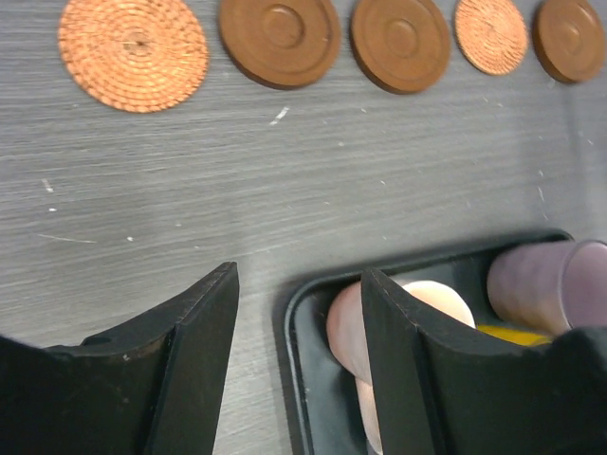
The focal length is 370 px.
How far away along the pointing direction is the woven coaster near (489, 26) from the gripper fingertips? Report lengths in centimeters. Close to 34.6 cm.
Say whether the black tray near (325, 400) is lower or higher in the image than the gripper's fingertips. In the image, the black tray near (325, 400) appears lower than the gripper's fingertips.
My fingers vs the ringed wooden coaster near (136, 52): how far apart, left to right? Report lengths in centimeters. For the ringed wooden coaster near (136, 52): 12.8 cm to the left.
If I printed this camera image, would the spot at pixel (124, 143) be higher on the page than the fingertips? Yes.
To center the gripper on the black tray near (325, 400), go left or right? Looks like right.
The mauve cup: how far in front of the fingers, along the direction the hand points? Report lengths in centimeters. 8.1 cm along the approach axis.
